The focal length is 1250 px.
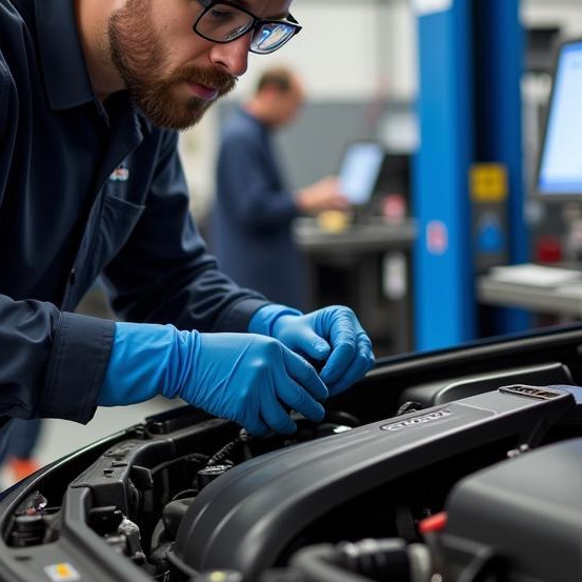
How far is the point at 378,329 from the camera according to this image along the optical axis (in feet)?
22.4

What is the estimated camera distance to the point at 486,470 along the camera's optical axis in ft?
3.28

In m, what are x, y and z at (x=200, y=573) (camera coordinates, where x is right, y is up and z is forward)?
(-0.08, -0.25, 1.13)

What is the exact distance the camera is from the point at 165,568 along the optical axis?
1.23 m

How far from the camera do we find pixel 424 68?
3854mm

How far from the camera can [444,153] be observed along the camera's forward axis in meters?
3.79

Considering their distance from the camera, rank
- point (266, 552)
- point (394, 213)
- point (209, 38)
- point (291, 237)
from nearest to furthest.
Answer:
point (266, 552), point (209, 38), point (291, 237), point (394, 213)

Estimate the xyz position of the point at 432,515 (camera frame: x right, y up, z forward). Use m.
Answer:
(0.14, -0.22, 1.26)

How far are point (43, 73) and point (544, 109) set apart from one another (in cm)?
206

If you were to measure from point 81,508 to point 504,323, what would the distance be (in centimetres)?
275

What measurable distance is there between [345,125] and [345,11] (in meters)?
1.16

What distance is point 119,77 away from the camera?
162cm

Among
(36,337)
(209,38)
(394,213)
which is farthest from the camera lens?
(394,213)

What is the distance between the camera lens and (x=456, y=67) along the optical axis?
3.72 meters

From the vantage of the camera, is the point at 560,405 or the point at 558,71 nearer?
the point at 560,405

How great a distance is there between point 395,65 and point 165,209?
33.8 feet

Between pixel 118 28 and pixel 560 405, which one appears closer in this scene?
pixel 560 405

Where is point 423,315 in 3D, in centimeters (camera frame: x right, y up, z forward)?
(42, -8, 396)

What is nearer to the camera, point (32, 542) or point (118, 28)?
point (32, 542)

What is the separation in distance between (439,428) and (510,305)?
242 centimetres

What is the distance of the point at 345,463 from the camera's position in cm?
118

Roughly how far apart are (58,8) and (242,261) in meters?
3.78

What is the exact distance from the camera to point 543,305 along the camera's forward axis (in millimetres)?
2978
